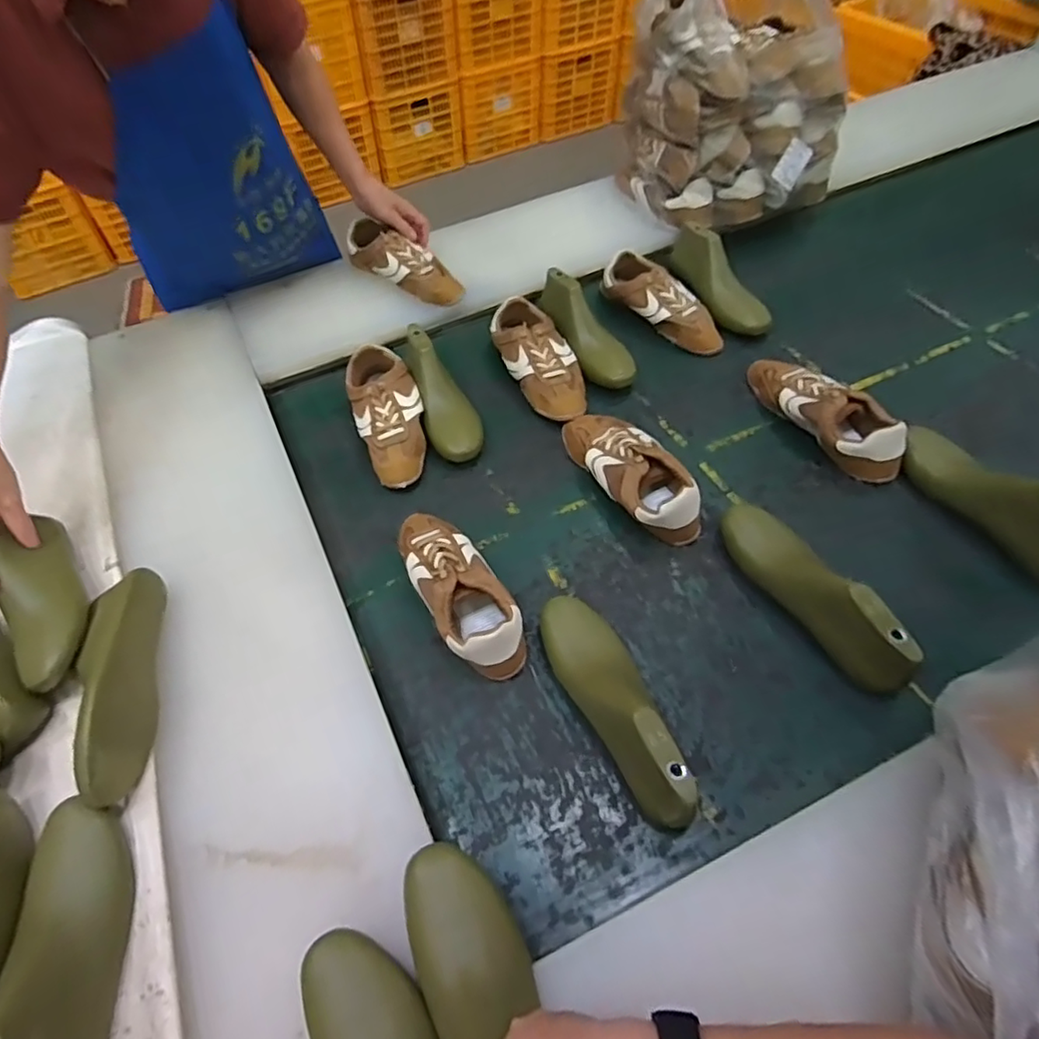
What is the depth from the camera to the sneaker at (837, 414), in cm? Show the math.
Opposite edges: (752, 362), (896, 477)
Real size across the view ≈ 26.1 cm
Size in the image = sqrt((896 - 752)^2 + (477 - 362)^2) = 184 px
Focal length ≈ 600 px
Distance from the camera = focal length * real size / size in the image = 600 * 26.1 / 184 = 85.1 cm
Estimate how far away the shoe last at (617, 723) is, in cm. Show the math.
Opposite edges: (551, 598), (692, 821)
Real size across the view ≈ 27.2 cm
Size in the image = sqrt((692 - 551)^2 + (821 - 598)^2) = 264 px
Distance from the camera = focal length * real size / size in the image = 600 * 27.2 / 264 = 61.8 cm
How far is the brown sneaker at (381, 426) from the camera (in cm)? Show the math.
Opposite edges: (366, 345), (413, 484)
Real size across the view ≈ 21.7 cm
Size in the image = sqrt((413 - 366)^2 + (484 - 345)^2) = 147 px
Distance from the camera = focal length * real size / size in the image = 600 * 21.7 / 147 = 88.6 cm
